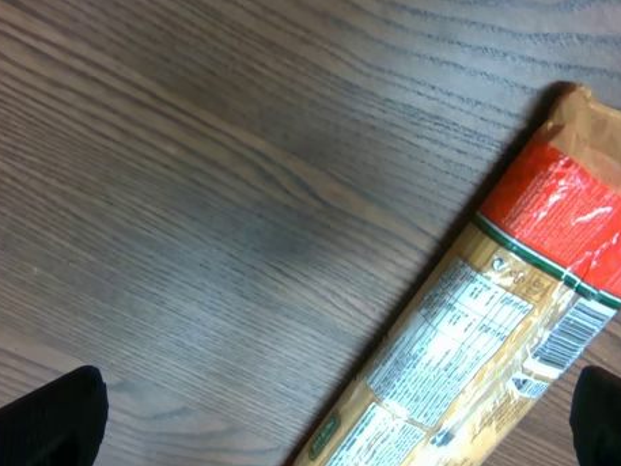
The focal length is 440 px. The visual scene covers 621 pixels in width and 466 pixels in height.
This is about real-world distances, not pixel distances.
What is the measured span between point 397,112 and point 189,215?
112mm

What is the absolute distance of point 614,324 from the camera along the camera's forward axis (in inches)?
8.97

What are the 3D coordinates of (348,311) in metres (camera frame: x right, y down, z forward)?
(0.020, 0.042, 0.235)

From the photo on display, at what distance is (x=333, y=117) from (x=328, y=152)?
1.6 centimetres

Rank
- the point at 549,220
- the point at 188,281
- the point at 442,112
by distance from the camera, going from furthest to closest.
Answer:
the point at 188,281
the point at 442,112
the point at 549,220

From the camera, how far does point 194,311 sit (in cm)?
24.0

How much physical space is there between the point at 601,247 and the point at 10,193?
276mm

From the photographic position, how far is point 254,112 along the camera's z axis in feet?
0.666

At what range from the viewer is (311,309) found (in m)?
0.236

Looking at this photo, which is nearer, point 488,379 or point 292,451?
point 488,379

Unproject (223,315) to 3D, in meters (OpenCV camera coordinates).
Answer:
(-0.047, 0.045, 0.240)

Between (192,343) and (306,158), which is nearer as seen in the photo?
(306,158)

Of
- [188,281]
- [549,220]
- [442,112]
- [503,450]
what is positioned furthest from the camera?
[503,450]

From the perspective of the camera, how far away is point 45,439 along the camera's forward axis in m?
0.076

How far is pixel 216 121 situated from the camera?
206 millimetres

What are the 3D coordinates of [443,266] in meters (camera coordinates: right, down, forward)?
(0.063, 0.016, 0.206)

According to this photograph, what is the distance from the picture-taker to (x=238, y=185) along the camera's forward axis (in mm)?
215

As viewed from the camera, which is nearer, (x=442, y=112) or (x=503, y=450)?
(x=442, y=112)

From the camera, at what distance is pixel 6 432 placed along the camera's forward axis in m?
0.068

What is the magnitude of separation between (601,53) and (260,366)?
227 millimetres

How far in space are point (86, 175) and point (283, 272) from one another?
0.107 meters

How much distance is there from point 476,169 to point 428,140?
2.7 centimetres

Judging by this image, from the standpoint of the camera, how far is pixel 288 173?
21.2cm
